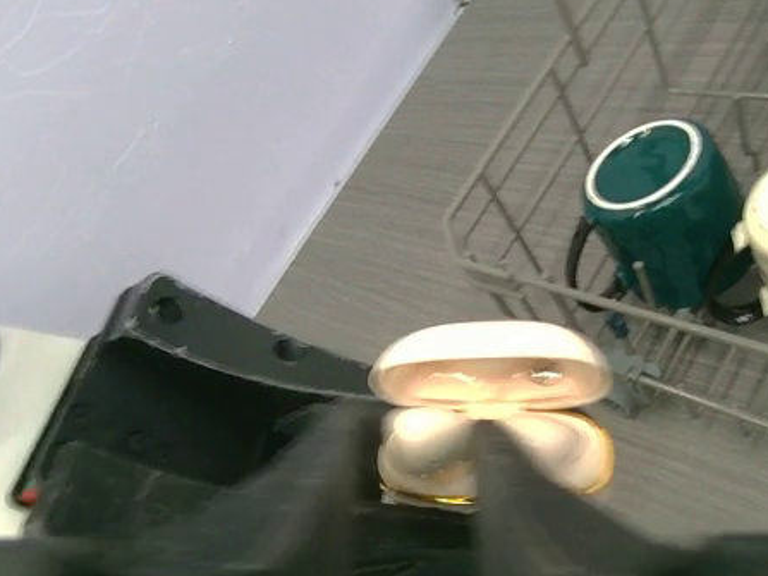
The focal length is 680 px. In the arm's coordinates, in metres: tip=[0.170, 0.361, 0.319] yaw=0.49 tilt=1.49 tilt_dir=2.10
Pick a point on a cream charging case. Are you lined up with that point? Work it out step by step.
Cream charging case: pixel (514, 373)
Where the gripper would land, going straight down: (415, 441)
Error right in the picture ≈ 0.024 m
Error up in the picture ≈ 0.012 m
Picture right, in the arm's axes = (cos(yaw), sin(yaw)) = (cos(0.49), sin(0.49)) = (0.882, 0.471)
Picture up, in the arm's axes = (-sin(yaw), cos(yaw)) = (-0.471, 0.882)
Move = error right × picture right + error up × picture up = 0.024 × (0.882, 0.471) + 0.012 × (-0.471, 0.882) = (0.016, 0.022) m
New position = tip + move = (0.170, 0.361) + (0.016, 0.022) = (0.186, 0.383) m
Length of the move = √(0.016² + 0.022²) = 0.027 m
Lined up (within 0.02 m)? 0.027 ≥ 0.02, so no
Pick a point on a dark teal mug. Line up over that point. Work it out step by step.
Dark teal mug: pixel (664, 202)
Where the gripper would land, going straight down: (415, 441)
Error right in the picture ≈ 0.061 m
Error up in the picture ≈ 0.209 m
Picture right, in the arm's axes = (cos(yaw), sin(yaw)) = (cos(0.49), sin(0.49)) = (0.882, 0.471)
Picture up, in the arm's axes = (-sin(yaw), cos(yaw)) = (-0.471, 0.882)
Move = error right × picture right + error up × picture up = 0.061 × (0.882, 0.471) + 0.209 × (-0.471, 0.882) = (-0.045, 0.213) m
New position = tip + move = (0.170, 0.361) + (-0.045, 0.213) = (0.125, 0.574) m
Length of the move = √((-0.045)² + 0.213²) = 0.218 m
Lined up already (within 0.02 m)? 0.218 ≥ 0.02, so no
